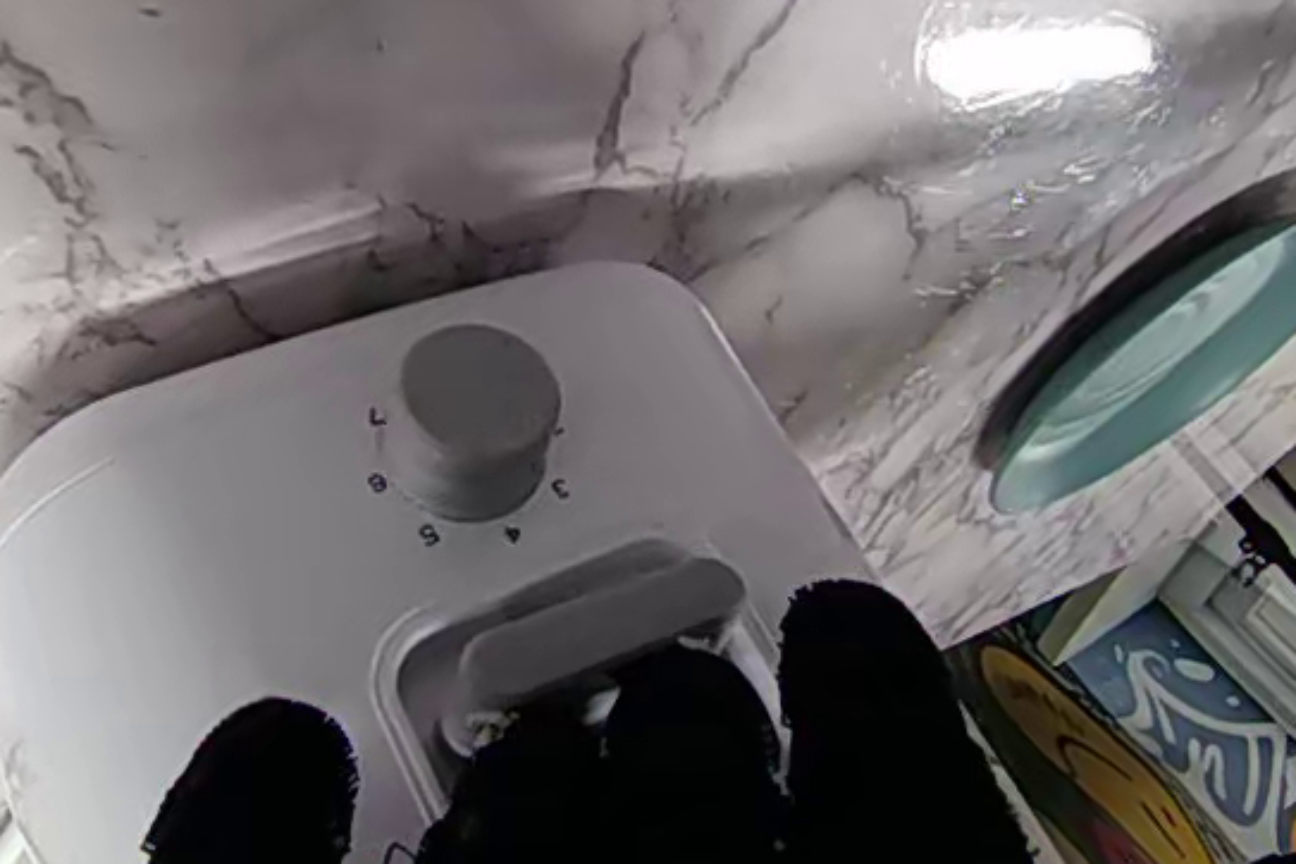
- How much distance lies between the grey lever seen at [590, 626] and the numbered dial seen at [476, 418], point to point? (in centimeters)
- That's roughly 3.4cm.
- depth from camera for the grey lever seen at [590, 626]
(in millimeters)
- Around 184mm.
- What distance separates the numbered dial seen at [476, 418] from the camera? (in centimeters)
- It's 19.2cm away.
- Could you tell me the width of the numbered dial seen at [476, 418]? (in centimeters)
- I'd say 2.3cm.
